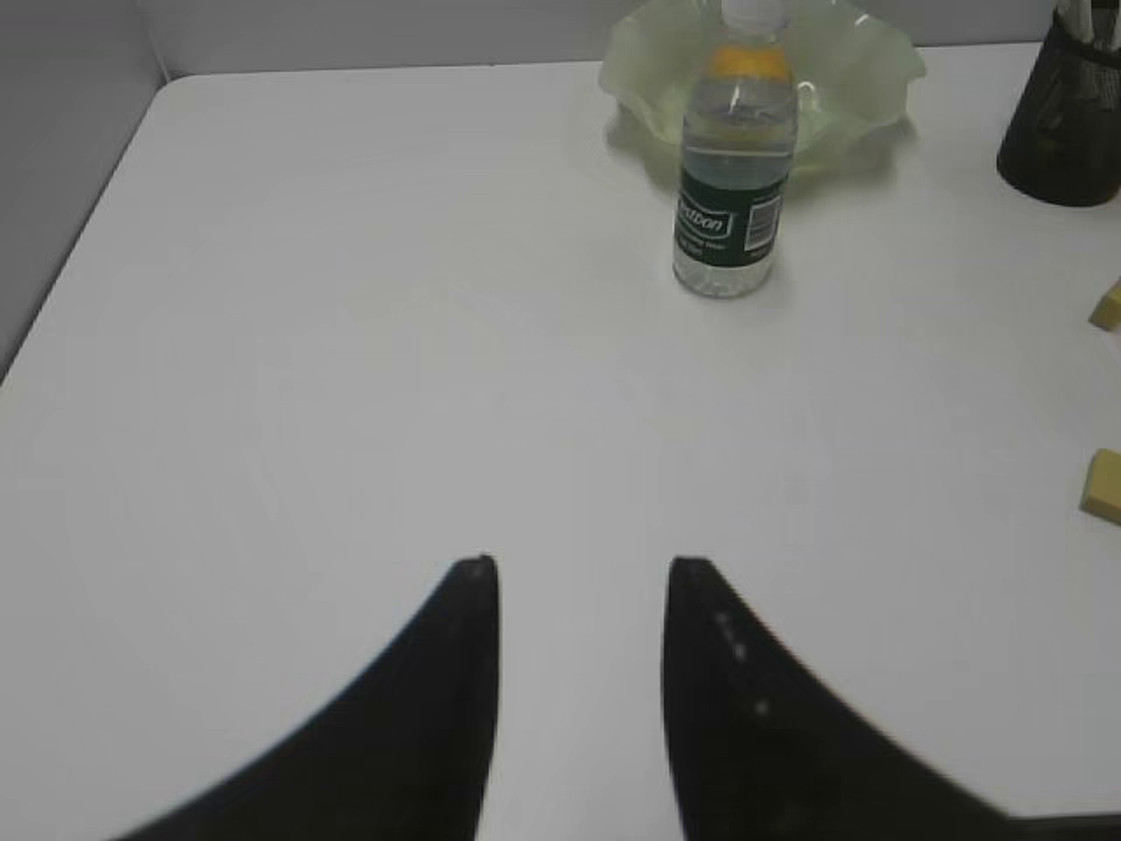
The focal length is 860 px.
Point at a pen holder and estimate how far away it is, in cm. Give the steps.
Pixel: (1060, 153)
Endpoints: (1047, 200), (1107, 53)
Size in the image = sqrt((1107 - 1047)**2 + (200 - 53)**2) = 159 px
Actual size ~ 9.3 cm
Distance = focal length * actual size / size in the image = 860 * 9.3 / 159 = 50.3 cm
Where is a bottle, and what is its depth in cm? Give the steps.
Pixel: (741, 113)
Endpoints: (684, 143), (792, 152)
Size in the image = sqrt((792 - 684)**2 + (152 - 143)**2) = 108 px
Actual size ~ 5.5 cm
Distance = focal length * actual size / size in the image = 860 * 5.5 / 108 = 43.8 cm
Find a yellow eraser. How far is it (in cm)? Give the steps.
Pixel: (1104, 480)
Endpoints: (1100, 451), (1100, 517)
Size in the image = 517 - 451 = 66 px
Actual size ~ 3.3 cm
Distance = focal length * actual size / size in the image = 860 * 3.3 / 66 = 43.0 cm
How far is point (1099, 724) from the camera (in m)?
0.336
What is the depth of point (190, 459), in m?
0.431
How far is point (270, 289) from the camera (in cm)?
51.6
